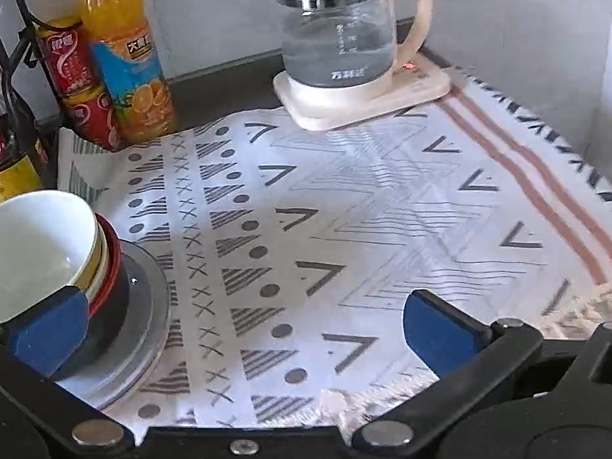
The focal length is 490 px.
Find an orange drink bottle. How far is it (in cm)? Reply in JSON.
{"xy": [122, 42], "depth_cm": 58.1}
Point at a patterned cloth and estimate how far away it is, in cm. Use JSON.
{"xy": [330, 214], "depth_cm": 49.0}
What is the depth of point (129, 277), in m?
0.404
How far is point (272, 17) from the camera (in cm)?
70.2
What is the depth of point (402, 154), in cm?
54.0
